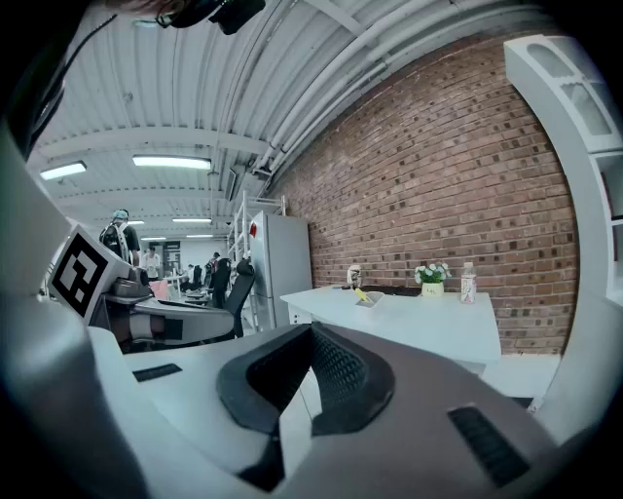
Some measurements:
(1) In this photo, does the point at column 311, row 278 lie less than 3 meters from the point the shot was taken from?
(1) No (2) Yes
Solution: (2)
(2) Please verify whether the lens is less than 1.4 meters from the box at column 370, row 300.
(1) Yes (2) No
Solution: (1)
(3) What's the z-distance of the point at column 353, row 211 from the camera?
(1) 1.20 meters (2) 0.74 meters
Solution: (1)
(4) The point at column 374, row 214 is how far from the camera?
(1) 1.04 meters (2) 0.73 meters
Solution: (1)
